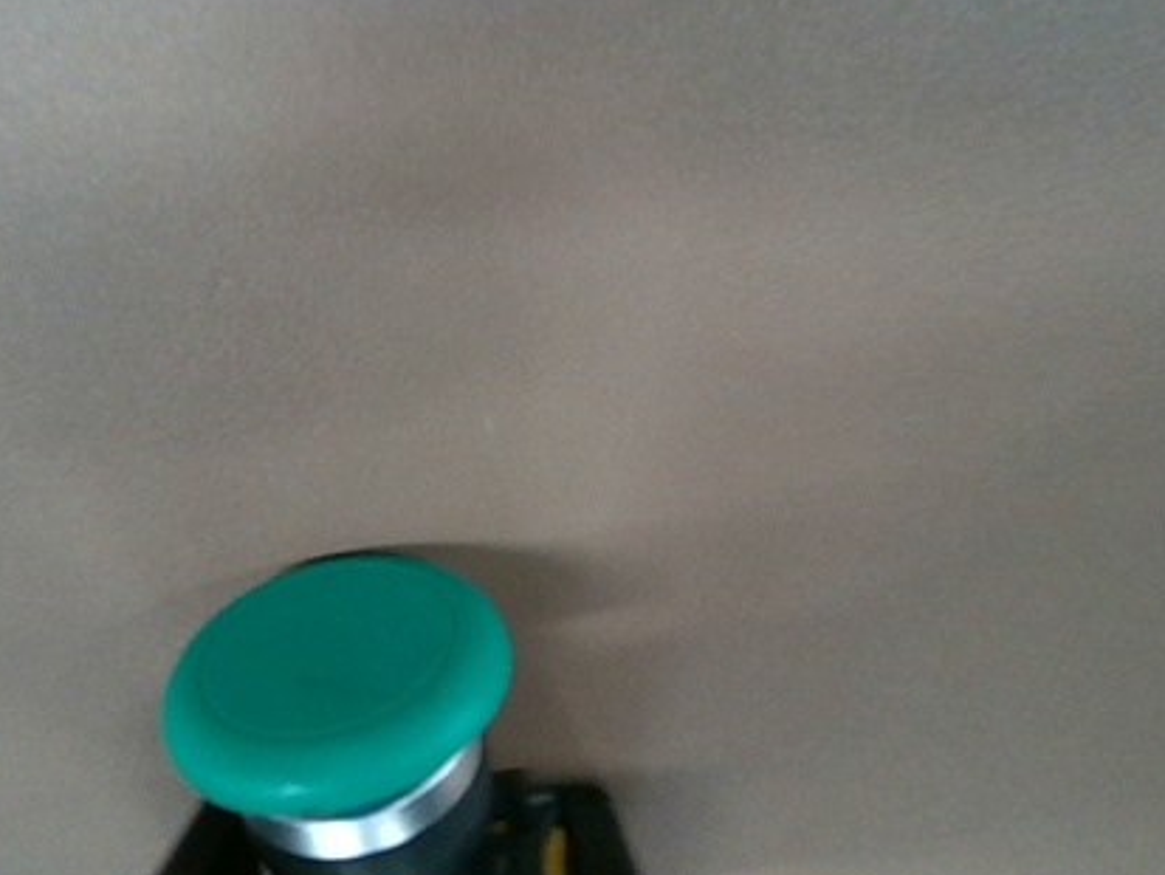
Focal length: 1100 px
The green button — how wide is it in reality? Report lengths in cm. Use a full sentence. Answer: The real-world width of the green button is close to 3.8 centimeters.
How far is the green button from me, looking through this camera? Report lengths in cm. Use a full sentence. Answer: The estimated depth of the green button from the camera is 12.0 centimeters.
